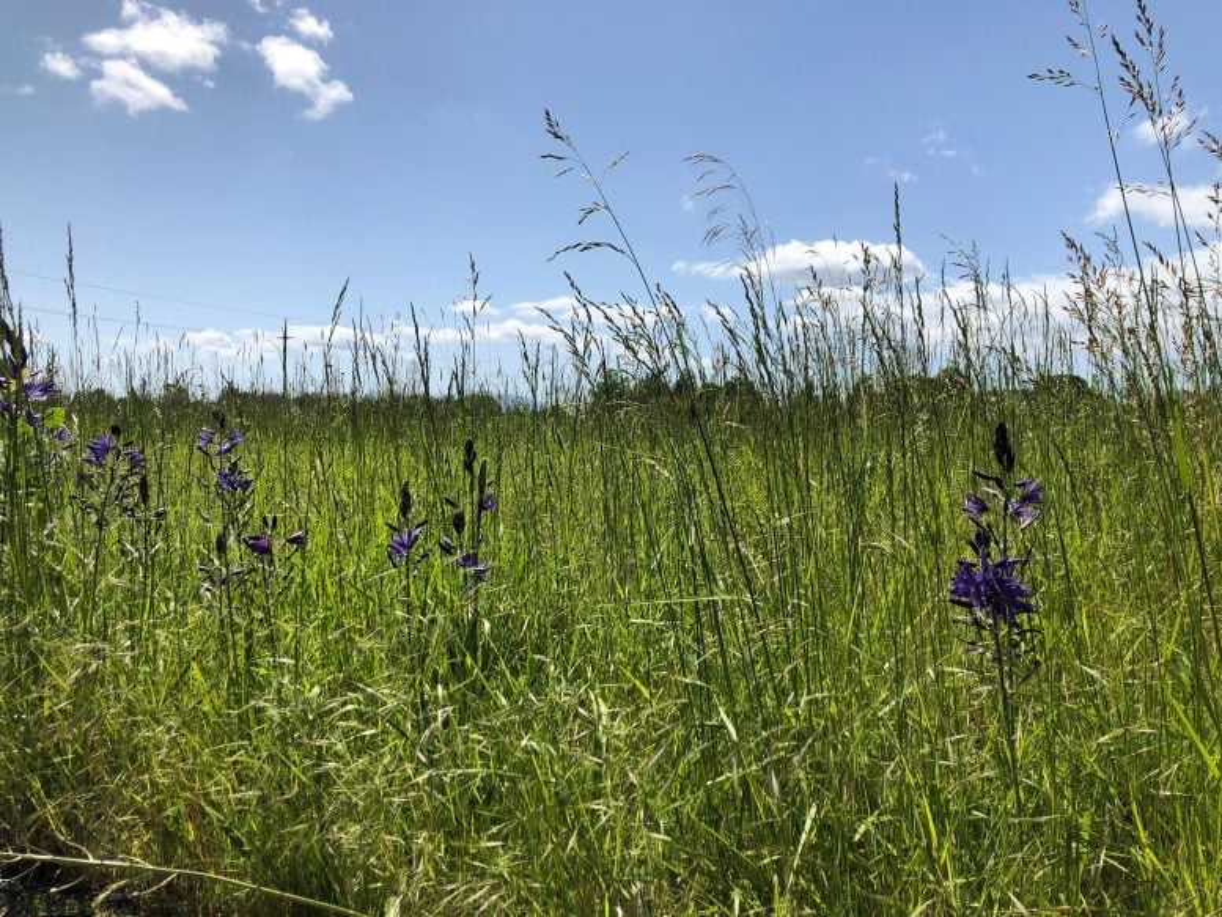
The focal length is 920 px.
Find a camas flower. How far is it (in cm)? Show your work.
Pixel: (991, 589)
Endpoints: (955, 571), (1034, 609)
Span in pixels = √((1034 - 955)² + (609 - 571)²) = 88 px
True span ≈ 8.5 cm
Depth = focal length · true span / span in pixels = 920 · 8.5 / 88 = 88.9 cm
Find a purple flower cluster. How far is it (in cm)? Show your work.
Pixel: (997, 565)
Endpoints: (997, 662), (1001, 423)
Span in pixels = √((1001 - 997)² + (662 - 423)²) = 239 px
True span ≈ 23.9 cm
Depth = focal length · true span / span in pixels = 920 · 23.9 / 239 = 92.0 cm
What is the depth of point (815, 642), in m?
1.052
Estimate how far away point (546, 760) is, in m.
0.979
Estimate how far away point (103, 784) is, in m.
1.126
